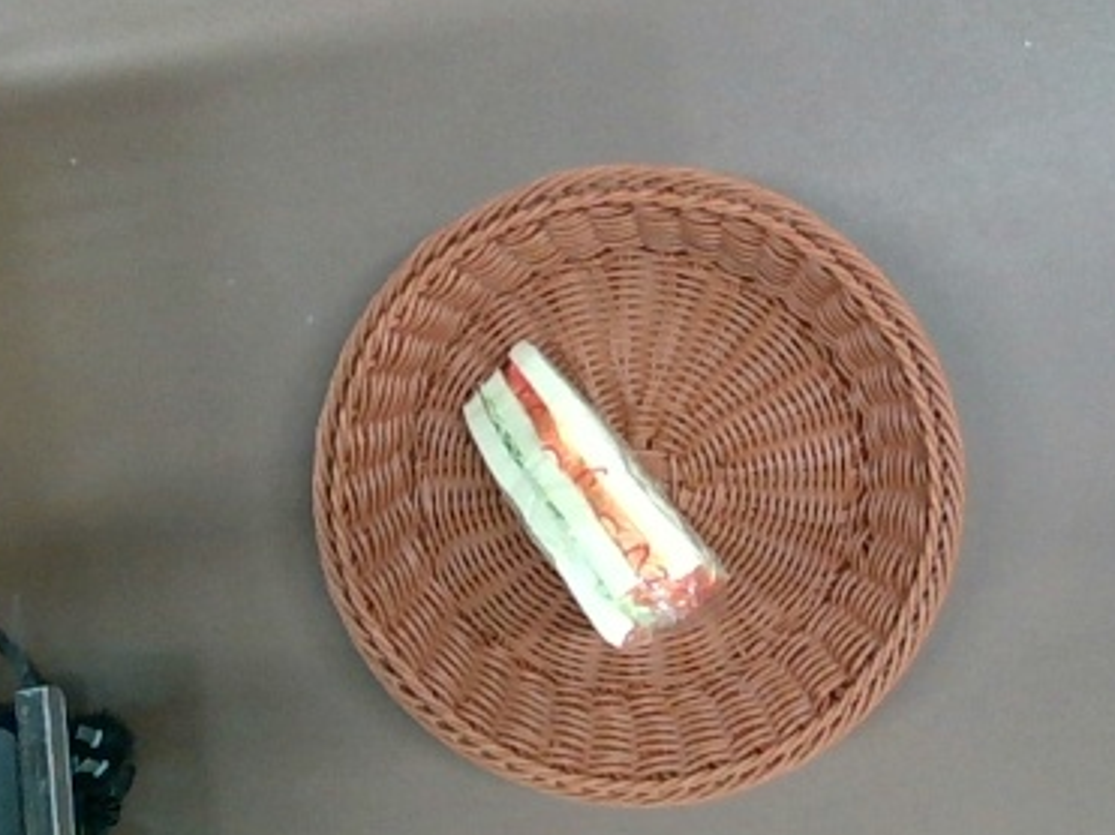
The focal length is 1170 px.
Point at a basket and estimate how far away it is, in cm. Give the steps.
Pixel: (743, 349)
Endpoints: (349, 631), (927, 342)
Apparent size = √((927 - 349)² + (631 - 342)²) = 646 px
Actual size ≈ 29.4 cm
Distance from the camera = focal length · actual size / apparent size = 1170 · 29.4 / 646 = 53.2 cm
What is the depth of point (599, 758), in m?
0.556
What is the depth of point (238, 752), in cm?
59.7
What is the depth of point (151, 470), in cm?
58.3
